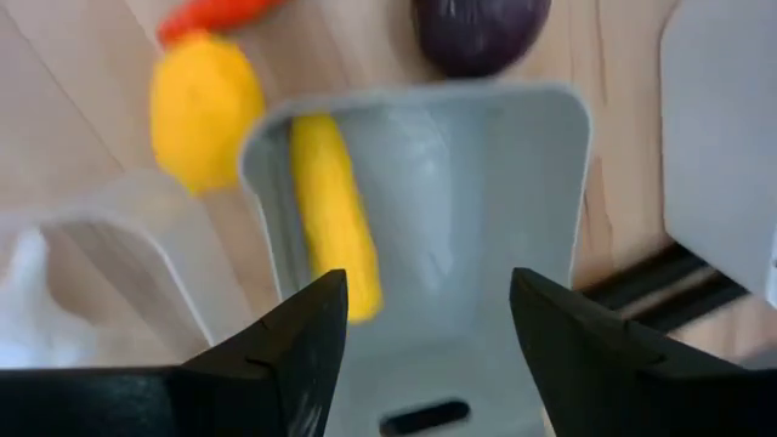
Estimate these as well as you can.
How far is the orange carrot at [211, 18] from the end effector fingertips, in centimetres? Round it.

approximately 15 centimetres

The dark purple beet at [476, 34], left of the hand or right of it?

right

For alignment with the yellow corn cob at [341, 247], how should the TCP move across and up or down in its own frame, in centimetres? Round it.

left: 4 centimetres; down: 3 centimetres

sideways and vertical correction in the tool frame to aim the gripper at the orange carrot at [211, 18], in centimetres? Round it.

left: 9 centimetres; up: 8 centimetres

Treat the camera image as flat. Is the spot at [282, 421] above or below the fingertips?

below

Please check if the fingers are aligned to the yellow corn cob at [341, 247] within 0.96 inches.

no

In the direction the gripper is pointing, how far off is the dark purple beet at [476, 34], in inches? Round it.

approximately 3 inches

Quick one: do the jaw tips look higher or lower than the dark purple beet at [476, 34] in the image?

lower

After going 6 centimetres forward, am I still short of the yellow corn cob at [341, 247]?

yes

